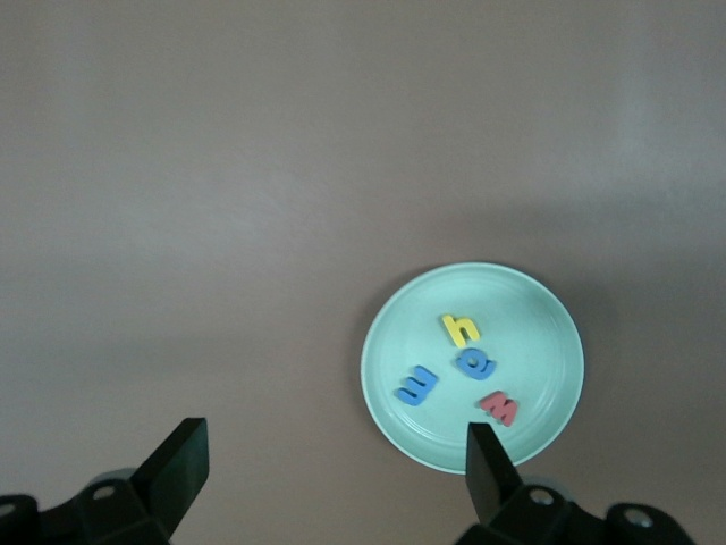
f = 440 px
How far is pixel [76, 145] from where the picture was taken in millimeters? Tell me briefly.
413 mm.
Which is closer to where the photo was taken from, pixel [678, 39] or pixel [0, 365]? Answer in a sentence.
Pixel [678, 39] is closest.
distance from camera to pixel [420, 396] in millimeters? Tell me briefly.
Depth: 419 mm.
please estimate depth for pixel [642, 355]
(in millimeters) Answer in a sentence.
I'd say 415 mm.
